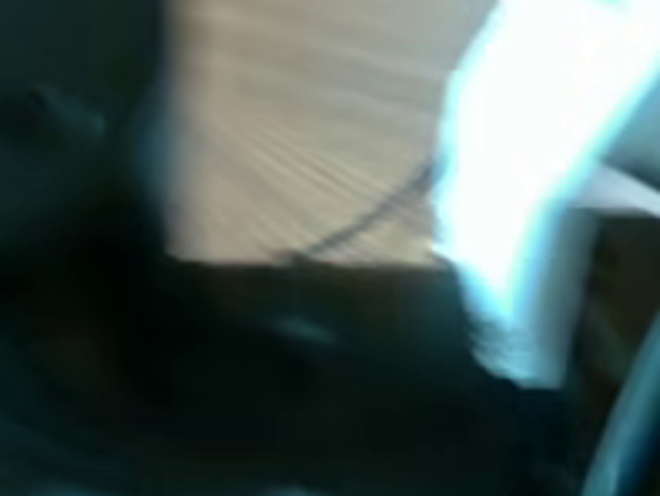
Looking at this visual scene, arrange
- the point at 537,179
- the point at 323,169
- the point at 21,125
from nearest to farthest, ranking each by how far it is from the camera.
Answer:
the point at 21,125 → the point at 537,179 → the point at 323,169

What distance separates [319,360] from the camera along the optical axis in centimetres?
16.4

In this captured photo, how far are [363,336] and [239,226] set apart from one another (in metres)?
0.384

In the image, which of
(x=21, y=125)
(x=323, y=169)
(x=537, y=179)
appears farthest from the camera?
(x=323, y=169)

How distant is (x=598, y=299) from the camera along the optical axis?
0.173 meters

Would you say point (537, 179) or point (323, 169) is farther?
point (323, 169)

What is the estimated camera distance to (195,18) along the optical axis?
61.8 cm

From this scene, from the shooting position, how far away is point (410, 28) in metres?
0.484

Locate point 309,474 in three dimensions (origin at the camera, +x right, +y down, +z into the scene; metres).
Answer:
(-0.002, 0.031, 0.158)

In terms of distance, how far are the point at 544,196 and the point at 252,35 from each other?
1.432 ft

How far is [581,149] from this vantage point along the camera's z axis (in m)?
0.149

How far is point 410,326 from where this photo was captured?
0.172 m

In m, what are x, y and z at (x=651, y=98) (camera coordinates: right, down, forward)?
(0.045, -0.021, 0.145)

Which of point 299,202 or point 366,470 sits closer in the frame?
point 366,470

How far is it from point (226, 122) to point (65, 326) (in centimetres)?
46.6

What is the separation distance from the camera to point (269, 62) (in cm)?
55.8

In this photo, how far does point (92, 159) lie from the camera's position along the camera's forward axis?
0.332 ft

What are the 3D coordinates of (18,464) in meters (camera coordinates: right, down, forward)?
(-0.033, 0.023, 0.131)

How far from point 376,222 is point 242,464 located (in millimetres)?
322

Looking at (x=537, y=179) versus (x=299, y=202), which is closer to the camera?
(x=537, y=179)

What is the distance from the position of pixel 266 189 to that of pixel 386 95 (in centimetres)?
8.4

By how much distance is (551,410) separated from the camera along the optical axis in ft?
0.553
